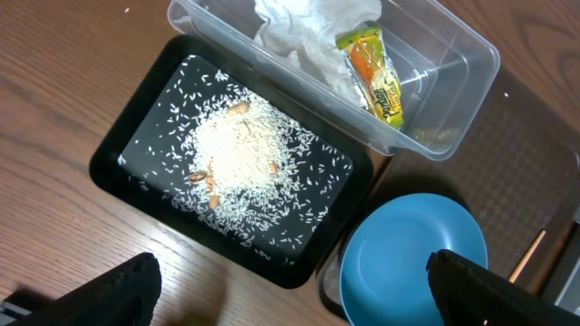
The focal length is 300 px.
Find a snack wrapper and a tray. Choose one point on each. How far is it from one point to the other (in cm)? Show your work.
Snack wrapper: at (361, 45), depth ≈ 32.9 cm
Tray: at (131, 167), depth ≈ 33.7 cm
Difference in the image plane ≈ 29.5 cm
Depth difference = 33.7 − 32.9 = 0.8 cm
Distance = √(difference in the image plane² + depth difference²) = √(29.5² + 0.8²) = 29.5 cm
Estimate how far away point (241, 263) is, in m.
0.357
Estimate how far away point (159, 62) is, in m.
0.330
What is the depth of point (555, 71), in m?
0.437
